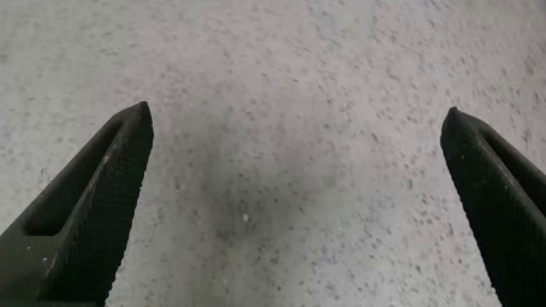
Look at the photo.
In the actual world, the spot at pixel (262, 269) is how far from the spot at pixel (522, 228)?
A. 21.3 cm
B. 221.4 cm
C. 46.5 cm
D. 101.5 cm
A. 21.3 cm

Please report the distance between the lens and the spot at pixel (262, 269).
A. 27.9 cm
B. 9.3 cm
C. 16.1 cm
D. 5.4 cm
A. 27.9 cm

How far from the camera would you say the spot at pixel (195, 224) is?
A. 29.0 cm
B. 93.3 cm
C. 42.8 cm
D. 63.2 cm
A. 29.0 cm

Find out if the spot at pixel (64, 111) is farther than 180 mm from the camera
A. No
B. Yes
B. Yes

